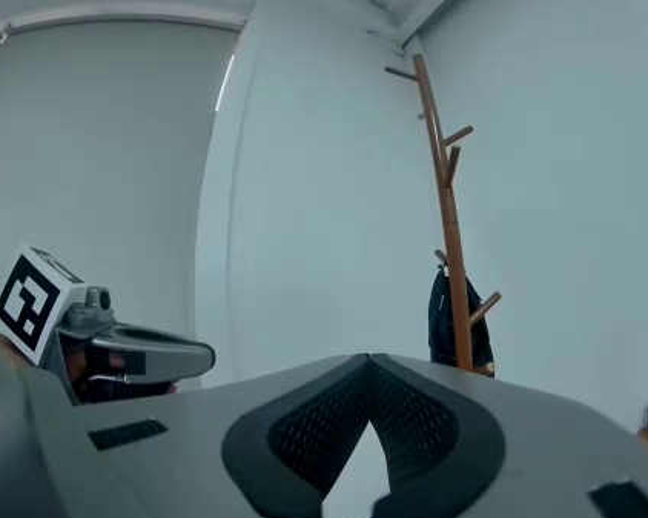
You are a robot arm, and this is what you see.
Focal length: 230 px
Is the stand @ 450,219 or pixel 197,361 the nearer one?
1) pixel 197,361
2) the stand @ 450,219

1) pixel 197,361

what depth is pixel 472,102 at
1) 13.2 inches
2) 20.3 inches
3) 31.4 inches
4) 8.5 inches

3) 31.4 inches

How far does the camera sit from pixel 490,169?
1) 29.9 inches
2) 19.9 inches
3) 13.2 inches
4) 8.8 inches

1) 29.9 inches

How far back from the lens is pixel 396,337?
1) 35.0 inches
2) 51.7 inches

1) 35.0 inches

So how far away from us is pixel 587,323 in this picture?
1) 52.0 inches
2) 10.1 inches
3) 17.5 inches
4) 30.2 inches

3) 17.5 inches

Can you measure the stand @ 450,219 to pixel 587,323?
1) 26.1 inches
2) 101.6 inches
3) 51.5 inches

1) 26.1 inches

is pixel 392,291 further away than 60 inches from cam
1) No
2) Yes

1) No

